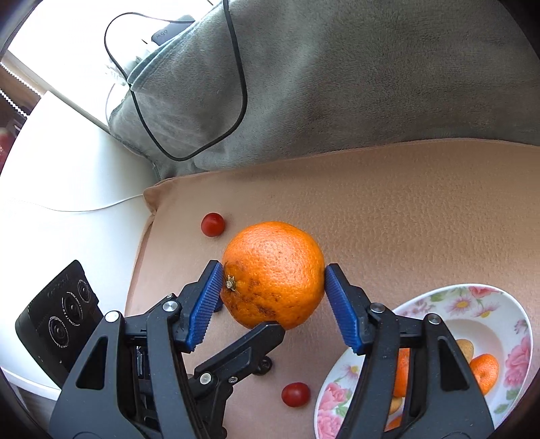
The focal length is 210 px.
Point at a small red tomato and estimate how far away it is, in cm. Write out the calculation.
Position in the image: (212, 226)
Opposite edges: (212, 212), (212, 236)
Span in pixels = 236 - 212 = 24 px
Physical span ≈ 3.1 cm
Distance from the camera = focal length * physical span / span in pixels = 210 * 3.1 / 24 = 27.1 cm
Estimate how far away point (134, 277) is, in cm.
36.3
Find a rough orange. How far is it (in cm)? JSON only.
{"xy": [272, 262], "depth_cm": 10.5}
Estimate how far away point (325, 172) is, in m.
0.21
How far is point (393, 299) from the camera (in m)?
0.14
